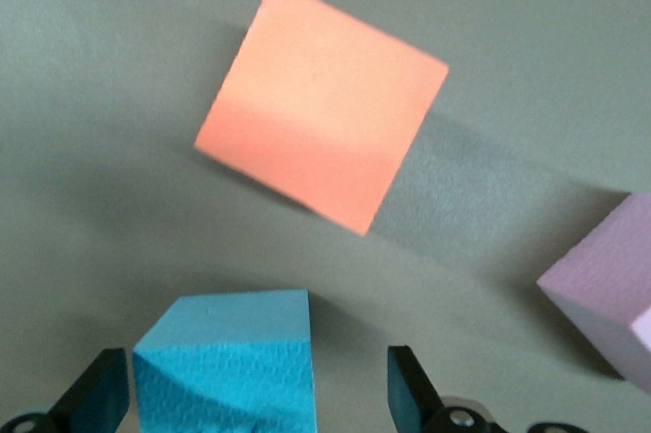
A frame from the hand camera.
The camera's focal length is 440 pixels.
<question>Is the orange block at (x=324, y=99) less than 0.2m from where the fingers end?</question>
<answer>Yes</answer>
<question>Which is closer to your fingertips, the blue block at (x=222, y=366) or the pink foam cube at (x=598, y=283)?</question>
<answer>blue block</answer>
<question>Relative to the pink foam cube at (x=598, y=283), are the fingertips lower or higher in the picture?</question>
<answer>Lower</answer>
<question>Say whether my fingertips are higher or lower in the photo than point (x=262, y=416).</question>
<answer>Higher</answer>
